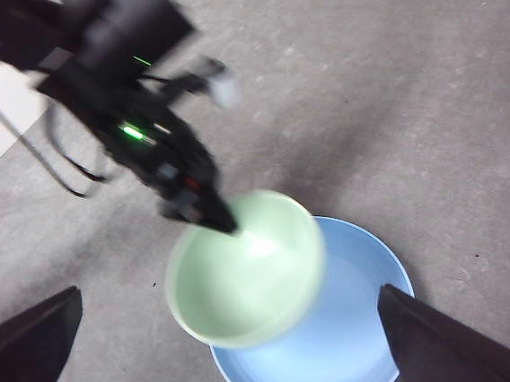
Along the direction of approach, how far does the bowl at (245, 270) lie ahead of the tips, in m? 0.218
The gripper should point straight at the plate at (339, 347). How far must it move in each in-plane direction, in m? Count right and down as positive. (+0.101, +0.190)
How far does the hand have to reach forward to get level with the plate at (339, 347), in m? 0.197
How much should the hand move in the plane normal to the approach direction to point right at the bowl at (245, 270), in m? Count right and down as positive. (+0.014, +0.121)
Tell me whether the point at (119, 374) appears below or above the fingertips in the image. below
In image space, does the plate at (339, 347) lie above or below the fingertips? below
